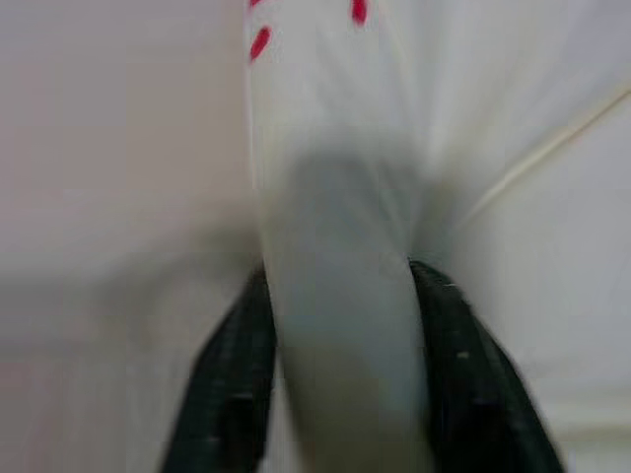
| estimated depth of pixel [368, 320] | 7.5 centimeters |
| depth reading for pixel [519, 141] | 10.8 centimeters |
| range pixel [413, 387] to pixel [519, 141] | 7.4 centimeters |
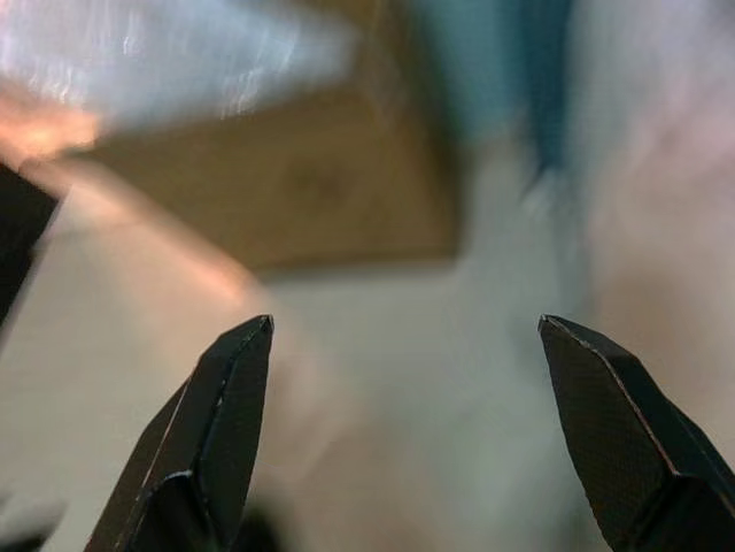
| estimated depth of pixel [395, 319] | 76.0 centimeters |
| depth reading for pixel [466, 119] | 77.7 centimeters |
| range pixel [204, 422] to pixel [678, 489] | 7.0 centimeters |
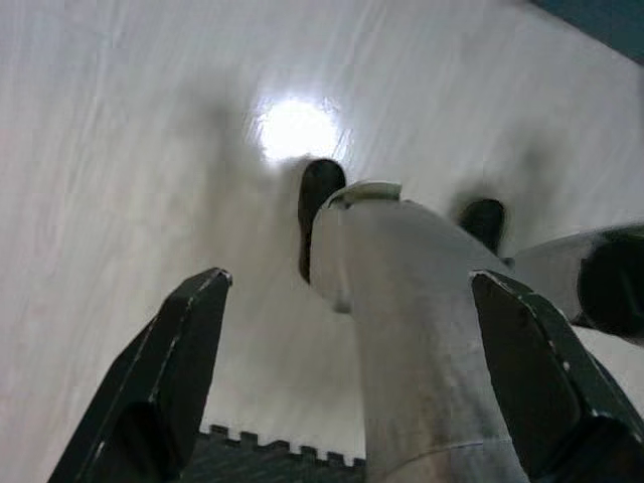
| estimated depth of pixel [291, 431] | 68.8 centimeters |
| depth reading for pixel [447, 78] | 59.1 centimeters |
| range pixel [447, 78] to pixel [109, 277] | 57.5 centimeters |
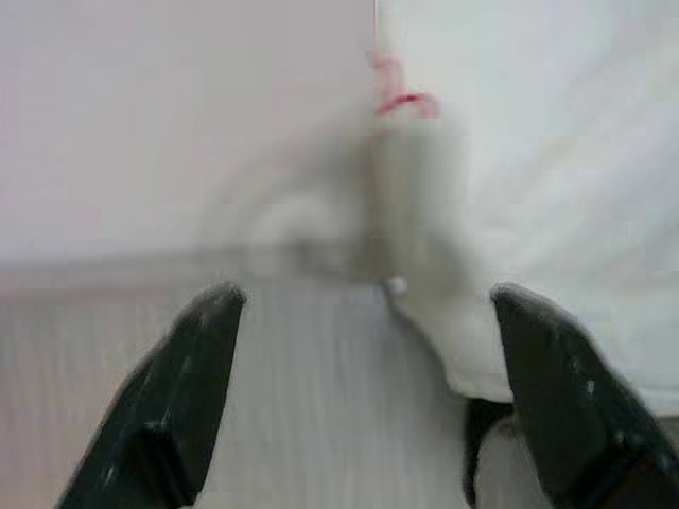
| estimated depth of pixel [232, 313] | 10.1 centimeters |
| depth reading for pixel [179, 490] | 7.4 centimeters |
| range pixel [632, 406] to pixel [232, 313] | 8.0 centimeters |
